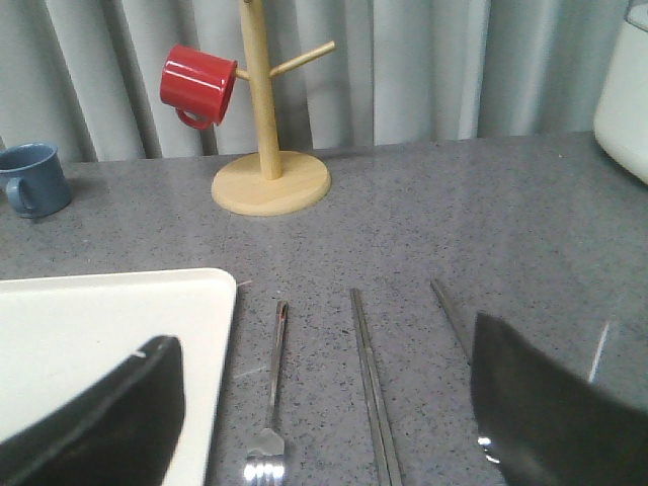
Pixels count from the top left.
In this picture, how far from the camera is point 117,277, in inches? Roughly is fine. 19
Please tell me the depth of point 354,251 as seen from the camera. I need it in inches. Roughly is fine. 20
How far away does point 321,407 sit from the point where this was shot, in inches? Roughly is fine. 14
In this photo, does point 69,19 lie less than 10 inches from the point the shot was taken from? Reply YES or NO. NO.
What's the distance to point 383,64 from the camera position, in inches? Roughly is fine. 26
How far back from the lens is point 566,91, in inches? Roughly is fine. 28
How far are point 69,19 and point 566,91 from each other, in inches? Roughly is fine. 26
